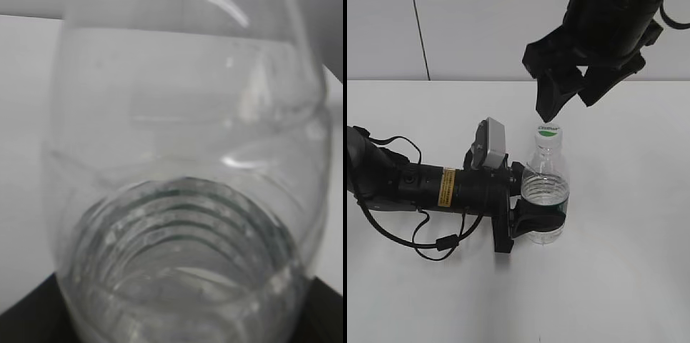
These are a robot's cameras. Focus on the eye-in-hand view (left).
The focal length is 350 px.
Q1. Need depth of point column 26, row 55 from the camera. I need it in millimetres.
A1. 420 mm

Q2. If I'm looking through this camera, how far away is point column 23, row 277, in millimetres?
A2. 165 mm

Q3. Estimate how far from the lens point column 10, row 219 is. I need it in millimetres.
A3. 197 mm

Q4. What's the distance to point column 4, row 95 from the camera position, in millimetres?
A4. 328 mm

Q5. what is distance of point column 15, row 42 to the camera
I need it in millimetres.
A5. 457 mm

